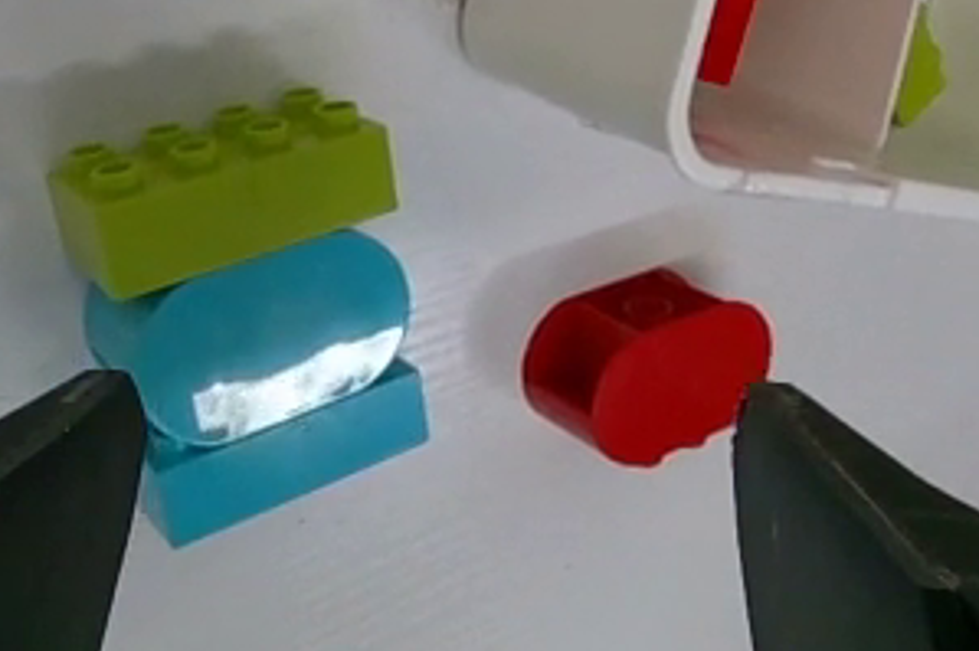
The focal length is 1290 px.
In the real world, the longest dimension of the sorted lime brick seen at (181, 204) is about 6.9 cm.
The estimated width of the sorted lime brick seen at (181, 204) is 2.7 cm.
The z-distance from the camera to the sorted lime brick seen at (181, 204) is 24.8 cm.
